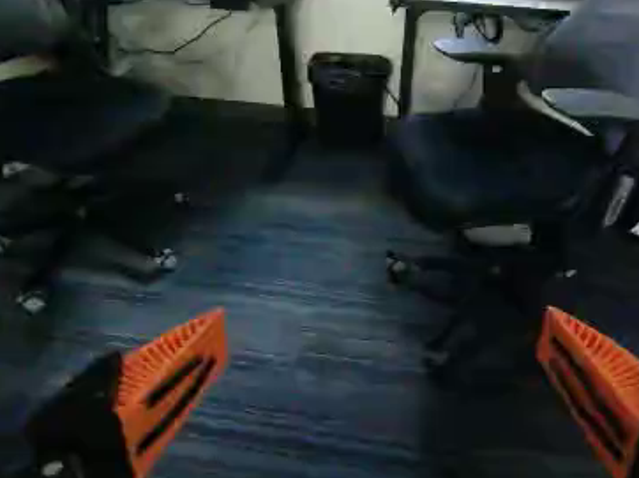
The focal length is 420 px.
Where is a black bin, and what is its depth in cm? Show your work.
Pixel: (348, 82)
Edges: (350, 53), (350, 147)
Size in pixels = 147 − 53 = 94 px
Real size ≈ 43.5 cm
Depth = focal length × real size / size in pixels = 420 × 43.5 / 94 = 194.4 cm
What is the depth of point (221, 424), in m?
1.02
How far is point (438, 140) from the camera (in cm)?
106.2
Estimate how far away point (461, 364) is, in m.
1.18
